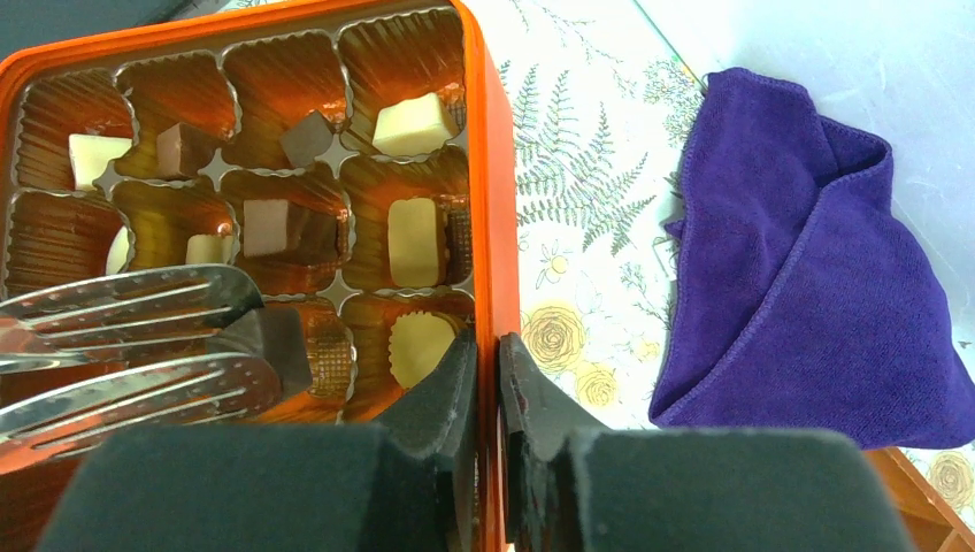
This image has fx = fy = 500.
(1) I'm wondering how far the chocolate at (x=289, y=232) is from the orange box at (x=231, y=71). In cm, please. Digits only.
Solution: 5.8
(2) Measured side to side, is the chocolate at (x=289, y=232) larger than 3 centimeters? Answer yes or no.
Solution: No.
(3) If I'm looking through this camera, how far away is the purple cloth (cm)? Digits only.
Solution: 26.6
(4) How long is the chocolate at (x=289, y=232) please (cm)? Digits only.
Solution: 3.1
